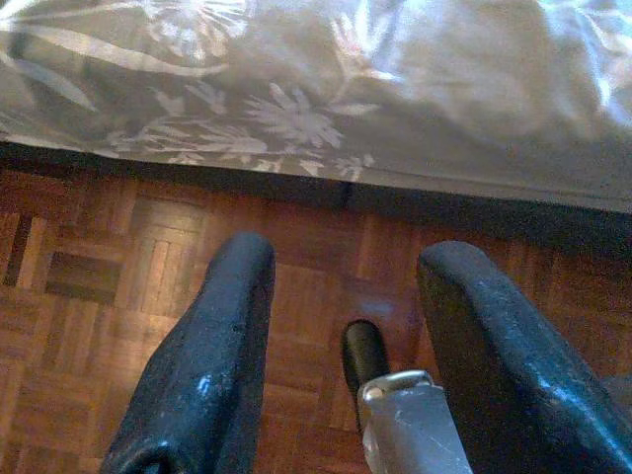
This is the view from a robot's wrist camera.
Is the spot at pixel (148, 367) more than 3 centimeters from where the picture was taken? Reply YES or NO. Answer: YES
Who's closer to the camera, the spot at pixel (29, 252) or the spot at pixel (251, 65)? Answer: spot at pixel (251, 65)
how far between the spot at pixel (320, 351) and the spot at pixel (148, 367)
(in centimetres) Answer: 63.4
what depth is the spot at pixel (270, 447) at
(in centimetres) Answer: 66.1
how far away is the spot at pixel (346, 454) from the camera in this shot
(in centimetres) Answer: 65.6
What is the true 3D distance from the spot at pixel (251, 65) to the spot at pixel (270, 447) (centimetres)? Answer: 60.4
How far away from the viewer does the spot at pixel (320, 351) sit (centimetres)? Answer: 67.3
